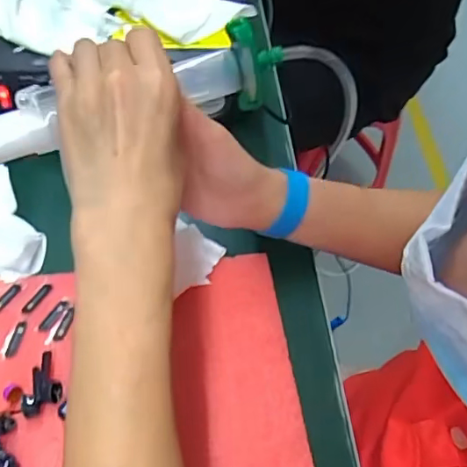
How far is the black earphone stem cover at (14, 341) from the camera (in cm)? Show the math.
Edge pixels: (23, 321), (8, 358)
Actual size ~ 2.7 cm
Apparent size = sqrt((23 - 8)**2 + (358 - 321)**2) = 40 px
Focal length ~ 540 px
Distance from the camera = focal length * actual size / apparent size = 540 * 2.7 / 40 = 36.5 cm
